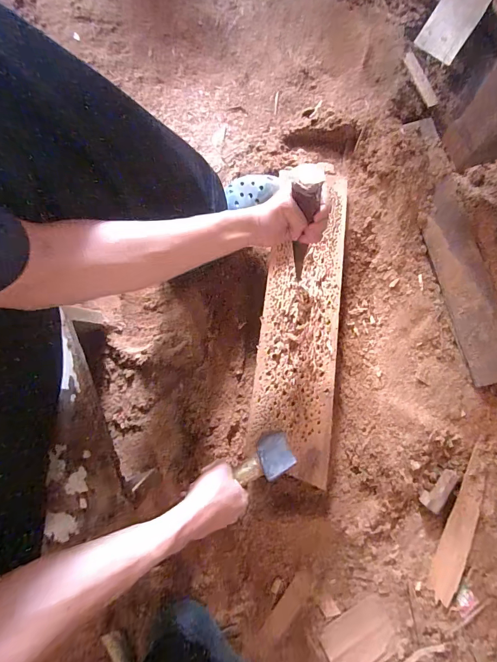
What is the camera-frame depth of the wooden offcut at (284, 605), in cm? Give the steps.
Opposite edges: (310, 574), (264, 643)
Real span across the line of sight ≈ 13.0 cm
Span in pixels = √((310 − 264)² + (643 − 574)²) = 83 px
Focal length ≈ 350 px
Depth = focal length × real span / span in pixels = 350 × 13.0 / 83 = 54.8 cm
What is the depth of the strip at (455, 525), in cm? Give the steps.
Opposite edges: (484, 443), (437, 604)
Real span across the line of sight ≈ 27.1 cm
Span in pixels = √((484 − 437)² + (604 − 443)²) = 168 px
Depth = focal length × real span / span in pixels = 350 × 27.1 / 168 = 56.5 cm
